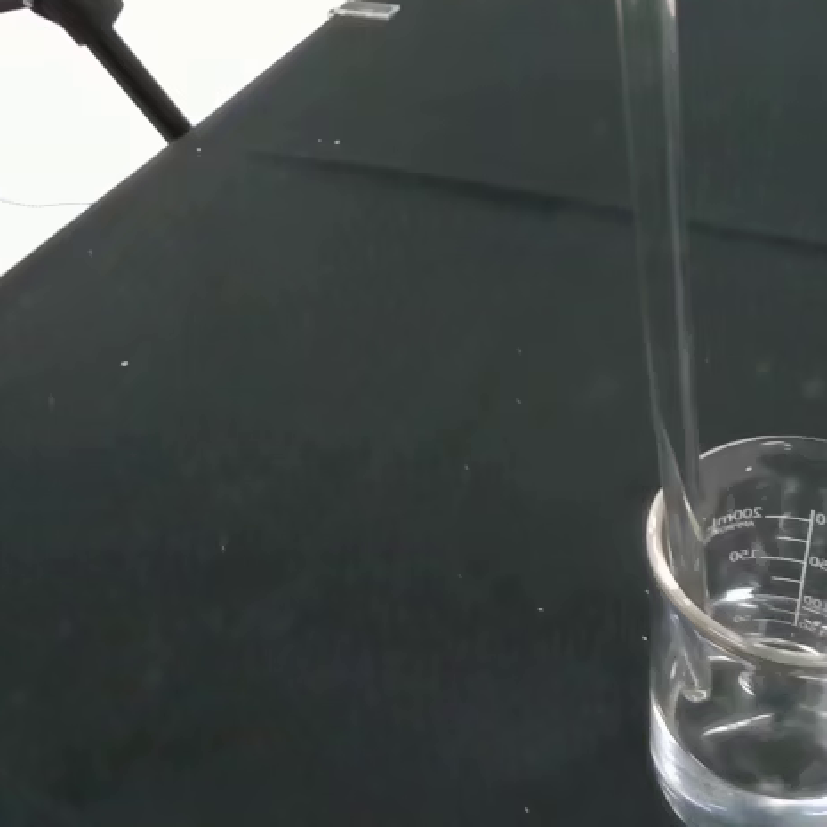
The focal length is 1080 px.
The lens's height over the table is 29.7 centimetres.
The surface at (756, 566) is 5.3 centimetres above the table.
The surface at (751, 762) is 4.5 centimetres above the table.
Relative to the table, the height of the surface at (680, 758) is 3.5 centimetres.
